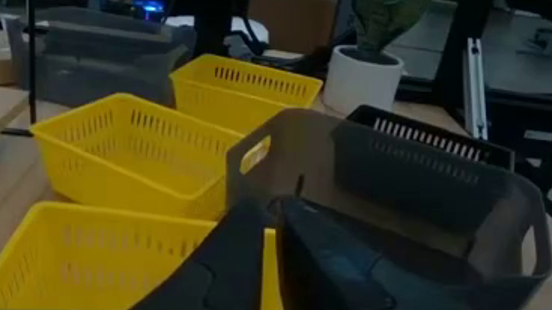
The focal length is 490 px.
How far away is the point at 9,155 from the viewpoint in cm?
42.8

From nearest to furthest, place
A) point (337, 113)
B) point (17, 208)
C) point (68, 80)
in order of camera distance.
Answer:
point (17, 208) < point (68, 80) < point (337, 113)

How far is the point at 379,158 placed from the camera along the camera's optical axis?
1.390 feet

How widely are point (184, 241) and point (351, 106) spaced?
1.399 ft

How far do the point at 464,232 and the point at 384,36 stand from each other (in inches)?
11.95

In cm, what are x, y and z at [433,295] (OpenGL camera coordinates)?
(2.1, -1.9, -6.7)

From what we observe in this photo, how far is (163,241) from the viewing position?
0.936ft

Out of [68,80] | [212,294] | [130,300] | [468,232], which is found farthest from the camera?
[68,80]

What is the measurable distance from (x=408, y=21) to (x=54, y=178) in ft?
1.484

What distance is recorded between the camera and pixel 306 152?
1.441 ft

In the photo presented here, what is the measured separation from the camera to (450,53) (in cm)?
73.0

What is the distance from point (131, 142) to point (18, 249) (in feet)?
0.727

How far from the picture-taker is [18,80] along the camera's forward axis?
0.559 m

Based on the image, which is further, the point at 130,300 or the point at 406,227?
the point at 406,227

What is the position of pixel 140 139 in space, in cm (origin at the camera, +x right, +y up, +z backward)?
(-13.0, 1.5, -45.5)

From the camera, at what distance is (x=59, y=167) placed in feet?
1.190

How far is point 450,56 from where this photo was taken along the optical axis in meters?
0.730

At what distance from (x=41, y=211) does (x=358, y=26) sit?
488 millimetres

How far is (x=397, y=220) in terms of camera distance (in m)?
0.438

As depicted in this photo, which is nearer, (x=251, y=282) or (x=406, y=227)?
(x=251, y=282)

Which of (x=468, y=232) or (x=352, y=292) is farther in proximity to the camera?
(x=468, y=232)

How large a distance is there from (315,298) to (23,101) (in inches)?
17.42

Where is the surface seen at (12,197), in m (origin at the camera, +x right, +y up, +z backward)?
(-0.211, -0.035, -0.372)
